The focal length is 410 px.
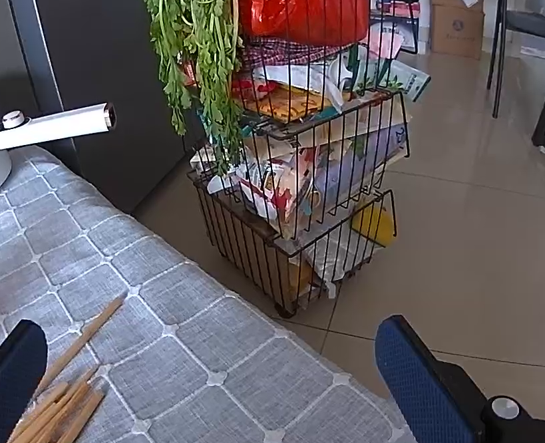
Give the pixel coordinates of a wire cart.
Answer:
(305,117)

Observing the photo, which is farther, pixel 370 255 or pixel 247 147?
pixel 370 255

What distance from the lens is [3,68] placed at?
25.77 inches

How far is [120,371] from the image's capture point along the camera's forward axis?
0.32 metres

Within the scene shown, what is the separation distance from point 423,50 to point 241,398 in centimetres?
244.8

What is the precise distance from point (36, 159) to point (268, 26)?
1.645ft

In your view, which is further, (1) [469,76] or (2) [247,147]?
(1) [469,76]

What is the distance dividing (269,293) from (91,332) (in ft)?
1.39

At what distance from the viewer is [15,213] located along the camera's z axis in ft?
1.71

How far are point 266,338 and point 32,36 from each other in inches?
25.79

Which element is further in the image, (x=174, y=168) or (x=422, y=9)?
(x=422, y=9)

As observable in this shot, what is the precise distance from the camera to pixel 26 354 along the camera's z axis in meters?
0.08

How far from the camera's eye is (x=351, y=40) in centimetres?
49.9

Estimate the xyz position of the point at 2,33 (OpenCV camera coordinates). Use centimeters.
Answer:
(-50.7, -36.6, 60.1)

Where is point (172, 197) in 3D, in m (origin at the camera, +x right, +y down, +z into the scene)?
(-0.266, -0.063, 1.065)

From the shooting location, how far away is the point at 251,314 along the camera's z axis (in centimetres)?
37.5

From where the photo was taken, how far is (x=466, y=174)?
1142mm

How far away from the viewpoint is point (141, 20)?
0.85m
